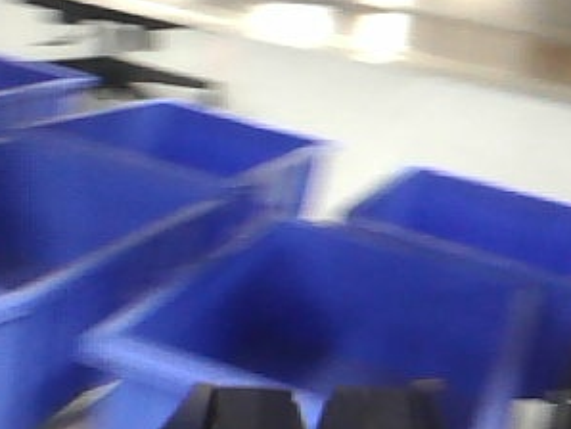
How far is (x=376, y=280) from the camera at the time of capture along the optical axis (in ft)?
3.696

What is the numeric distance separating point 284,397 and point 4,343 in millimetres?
825

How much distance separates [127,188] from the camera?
121.6 centimetres

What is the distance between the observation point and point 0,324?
2.849 feet

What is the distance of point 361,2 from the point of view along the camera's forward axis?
614 mm

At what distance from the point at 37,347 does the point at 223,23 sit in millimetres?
443

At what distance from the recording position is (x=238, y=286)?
1.151 m

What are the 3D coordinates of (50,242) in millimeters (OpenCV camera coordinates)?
(-328, 39, 1324)

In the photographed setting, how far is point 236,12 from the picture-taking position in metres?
0.654

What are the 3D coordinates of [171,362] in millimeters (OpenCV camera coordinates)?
(-99, 129, 816)

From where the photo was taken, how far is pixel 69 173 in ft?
4.152

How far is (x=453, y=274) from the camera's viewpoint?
1.065 m

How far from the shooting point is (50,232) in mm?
1320

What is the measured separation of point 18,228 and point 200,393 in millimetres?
1242

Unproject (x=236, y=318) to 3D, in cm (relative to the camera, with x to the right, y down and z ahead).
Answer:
(-6.1, 13.0, 117.0)

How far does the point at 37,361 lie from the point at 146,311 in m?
0.122
